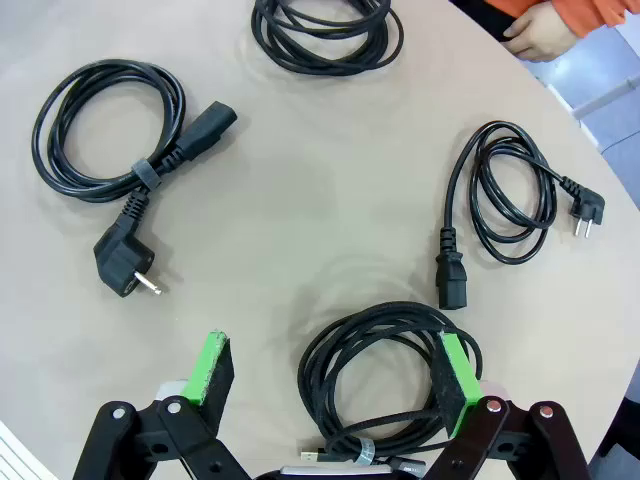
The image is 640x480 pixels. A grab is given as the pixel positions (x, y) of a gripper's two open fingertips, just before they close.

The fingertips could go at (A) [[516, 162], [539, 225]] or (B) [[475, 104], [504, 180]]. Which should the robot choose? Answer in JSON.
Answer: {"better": "B", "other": "too_narrow"}

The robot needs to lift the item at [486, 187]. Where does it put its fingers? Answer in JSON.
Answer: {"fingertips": [[486, 268], [521, 206]]}

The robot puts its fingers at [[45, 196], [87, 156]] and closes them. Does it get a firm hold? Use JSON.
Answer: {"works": true}

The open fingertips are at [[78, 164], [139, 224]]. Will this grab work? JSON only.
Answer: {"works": false, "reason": "too_narrow"}

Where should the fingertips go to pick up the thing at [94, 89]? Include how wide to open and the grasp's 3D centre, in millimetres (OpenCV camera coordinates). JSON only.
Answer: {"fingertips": [[80, 235], [135, 151]], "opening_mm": 74, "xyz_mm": [-156, -40, 232]}

